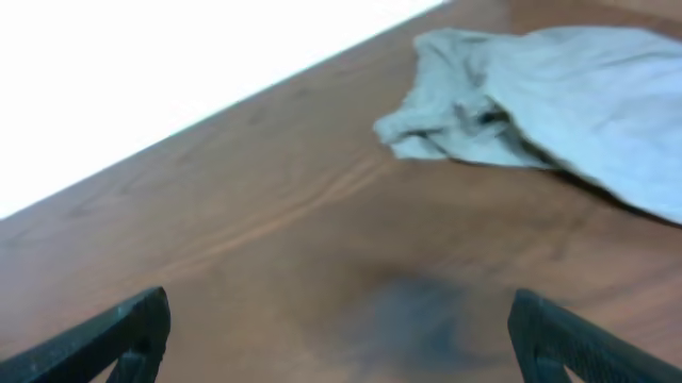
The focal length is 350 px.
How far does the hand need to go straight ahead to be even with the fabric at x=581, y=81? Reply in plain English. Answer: In the pointing direction, the distance still to close between the jaws and the fabric at x=581, y=81 is 12.6 inches.
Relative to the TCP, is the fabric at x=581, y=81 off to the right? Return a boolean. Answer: True
